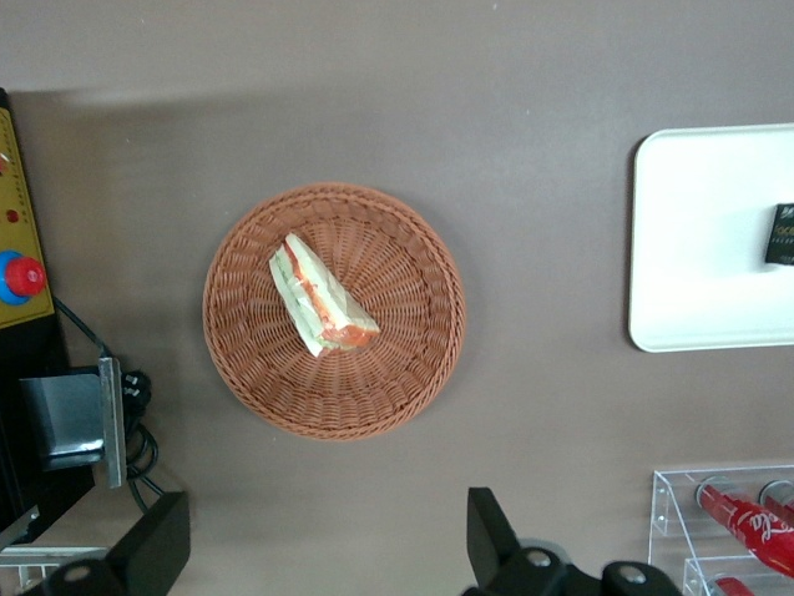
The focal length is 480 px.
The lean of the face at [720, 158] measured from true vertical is 90 deg.
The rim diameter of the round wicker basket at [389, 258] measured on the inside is 27 centimetres.
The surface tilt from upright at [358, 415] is 39 deg.
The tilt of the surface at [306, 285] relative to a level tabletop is 41 deg.
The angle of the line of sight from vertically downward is 10 deg.
